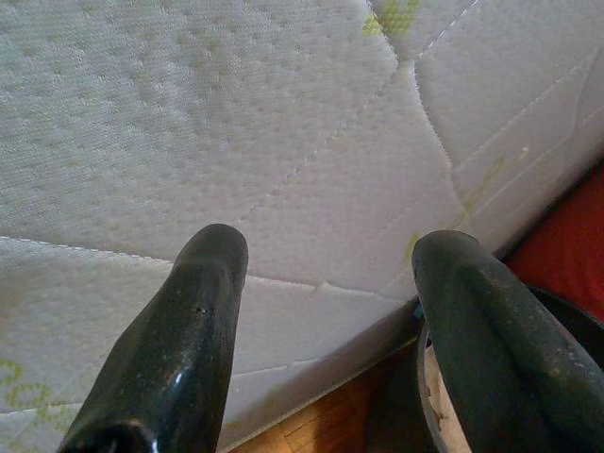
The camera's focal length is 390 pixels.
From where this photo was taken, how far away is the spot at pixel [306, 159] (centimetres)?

Roughly 16.2cm

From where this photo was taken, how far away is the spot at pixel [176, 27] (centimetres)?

Roughly 10.0cm

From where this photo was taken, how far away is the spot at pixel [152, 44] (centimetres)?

Roughly 10.0cm

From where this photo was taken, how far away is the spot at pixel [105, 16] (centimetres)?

Roughly 9.1cm

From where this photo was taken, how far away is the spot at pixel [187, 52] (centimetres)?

Roughly 10.6cm

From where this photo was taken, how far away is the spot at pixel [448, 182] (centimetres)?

Roughly 25.1cm

